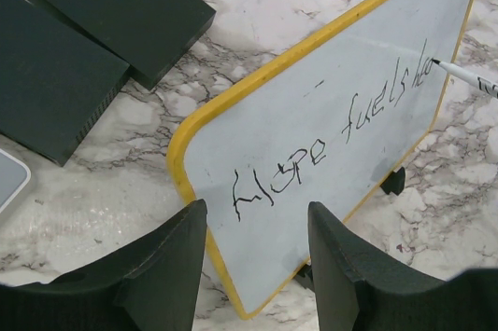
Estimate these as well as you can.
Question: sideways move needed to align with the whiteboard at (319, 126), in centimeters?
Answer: right: 3.4 cm

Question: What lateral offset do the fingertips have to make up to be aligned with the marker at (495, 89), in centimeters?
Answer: right: 18.0 cm

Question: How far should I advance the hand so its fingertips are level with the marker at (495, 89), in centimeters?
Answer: 14.3 cm

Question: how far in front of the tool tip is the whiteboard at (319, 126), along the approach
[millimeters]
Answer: 77 mm

